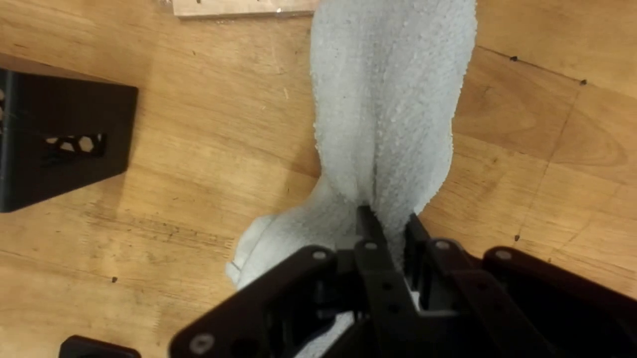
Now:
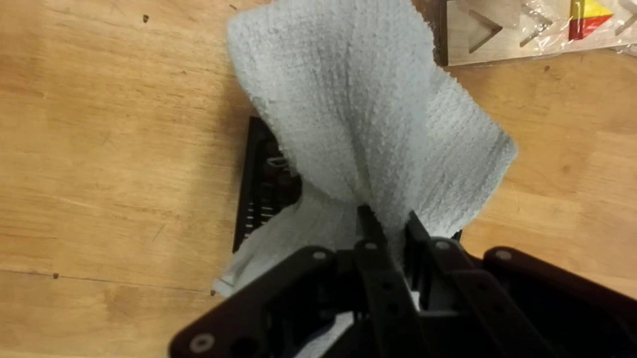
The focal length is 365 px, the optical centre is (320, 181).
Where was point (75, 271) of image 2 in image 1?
out of view
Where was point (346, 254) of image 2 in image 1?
on the gripper
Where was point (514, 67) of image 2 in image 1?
[270, 28]
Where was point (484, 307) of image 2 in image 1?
on the gripper
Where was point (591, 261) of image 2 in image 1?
hidden
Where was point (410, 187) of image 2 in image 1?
moved
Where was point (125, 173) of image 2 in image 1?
out of view
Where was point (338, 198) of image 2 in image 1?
moved
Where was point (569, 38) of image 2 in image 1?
out of view
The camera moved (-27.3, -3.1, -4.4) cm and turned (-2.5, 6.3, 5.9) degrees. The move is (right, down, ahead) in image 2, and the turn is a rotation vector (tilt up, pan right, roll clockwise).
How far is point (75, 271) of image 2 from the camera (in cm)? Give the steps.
Match in image 1: out of view, so can't triangulate
Depth by eye ≈ 32.1 cm
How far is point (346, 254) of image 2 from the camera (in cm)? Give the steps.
Match in image 1: it moves with the camera, so can't triangulate
Depth by eye ≈ 13.0 cm
